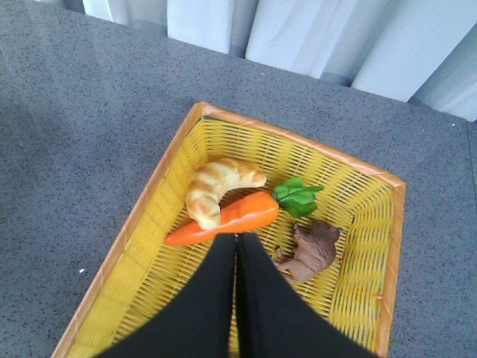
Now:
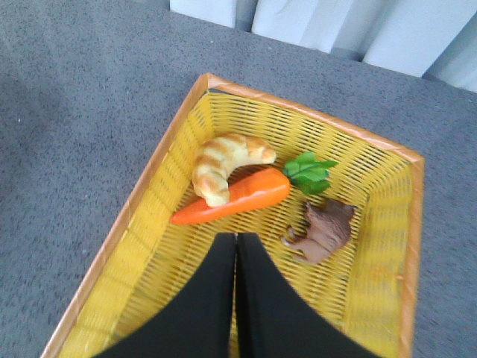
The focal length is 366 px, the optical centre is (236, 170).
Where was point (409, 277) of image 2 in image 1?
[387, 297]
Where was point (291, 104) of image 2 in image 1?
[281, 131]
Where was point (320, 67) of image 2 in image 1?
[310, 92]
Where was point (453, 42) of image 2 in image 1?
[436, 70]
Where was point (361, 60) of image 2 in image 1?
[349, 86]
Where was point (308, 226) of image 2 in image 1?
[295, 246]
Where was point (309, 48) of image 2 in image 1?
[300, 73]
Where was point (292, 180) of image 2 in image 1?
[281, 203]
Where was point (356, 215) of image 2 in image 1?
[342, 236]
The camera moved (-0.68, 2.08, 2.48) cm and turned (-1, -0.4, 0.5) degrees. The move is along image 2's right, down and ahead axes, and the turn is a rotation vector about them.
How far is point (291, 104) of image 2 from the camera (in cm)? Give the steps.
Same point in image 1: (281, 131)
Lens distortion: small
Without the rotation = (281, 131) rotated by (1, 0.4, -0.5) degrees = (283, 124)
Parallax in y = 124 - 104 = 20 px
Pixels from centre = 124 - 170 = -46 px
Depth = (focal length * move down - pixels from centre * move ahead) / parallax = (366 * 2.08 - (-46) * 2.48) / 20 = (761.28 - (-114.08)) / 20 = 875.36 / 20 = 43.8 cm
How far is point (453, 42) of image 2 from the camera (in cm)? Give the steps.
Same point in image 1: (436, 70)
Lens distortion: small
Without the rotation = (436, 70) rotated by (1, 0.4, -0.5) degrees = (439, 61)
Parallax in y = 61 - 42 = 19 px
Pixels from centre = 61 - 170 = -109 px
Depth = (focal length * move down - pixels from centre * move ahead) / parallax = (366 * 2.08 - (-109) * 2.48) / 19 = (761.28 - (-270.32)) / 19 = 1031.6 / 19 = 54.3 cm
